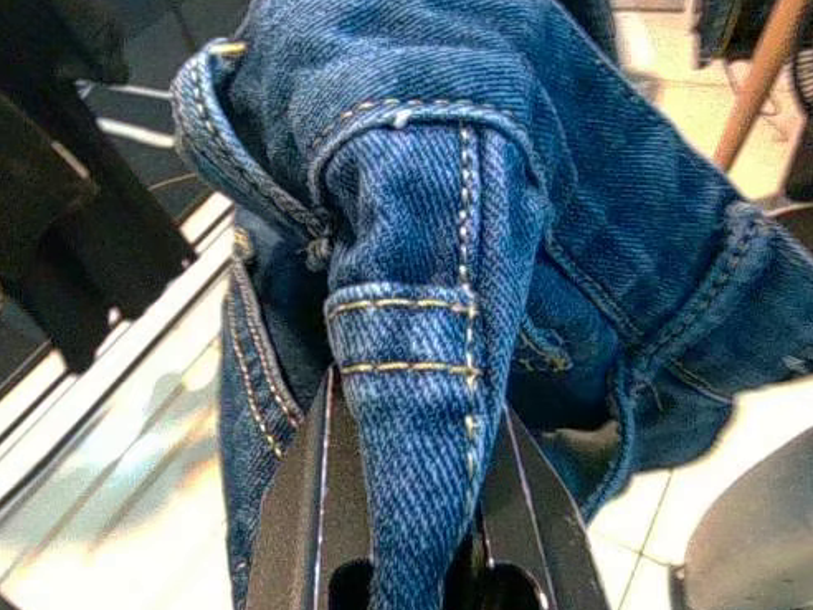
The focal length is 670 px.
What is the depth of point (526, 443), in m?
0.075
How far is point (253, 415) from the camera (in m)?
0.110
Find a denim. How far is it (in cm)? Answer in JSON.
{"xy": [478, 225], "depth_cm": 7.7}
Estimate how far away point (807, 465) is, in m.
0.394
